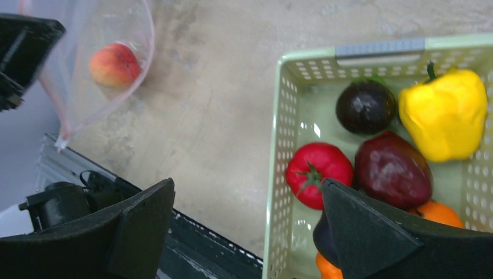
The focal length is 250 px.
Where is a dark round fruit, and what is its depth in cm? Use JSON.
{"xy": [367, 103], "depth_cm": 27.1}
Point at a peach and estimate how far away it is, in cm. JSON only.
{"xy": [113, 63], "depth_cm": 40.6}
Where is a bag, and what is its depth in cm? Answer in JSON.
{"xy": [102, 22], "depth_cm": 54.4}
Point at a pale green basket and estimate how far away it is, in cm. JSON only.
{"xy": [317, 72], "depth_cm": 31.4}
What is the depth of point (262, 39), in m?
0.388
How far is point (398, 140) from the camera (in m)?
0.260
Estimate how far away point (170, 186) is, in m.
0.139
